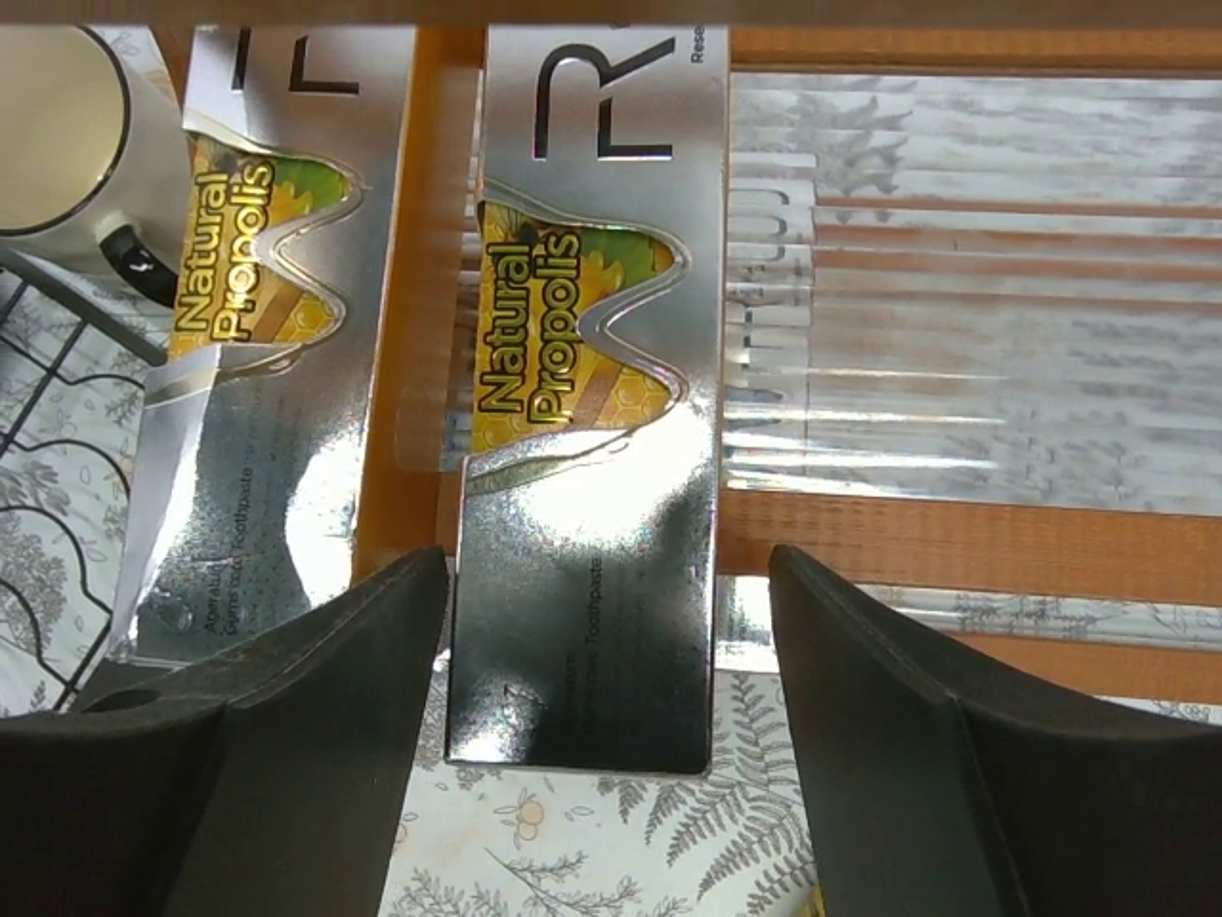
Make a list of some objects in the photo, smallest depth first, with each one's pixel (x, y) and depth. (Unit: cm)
silver toothpaste box: [583, 637]; 13.1 cm
silver toothpaste box: [254, 484]; 13.7 cm
white mug: [96, 172]; 27.9 cm
black wire rack: [63, 682]; 34.0 cm

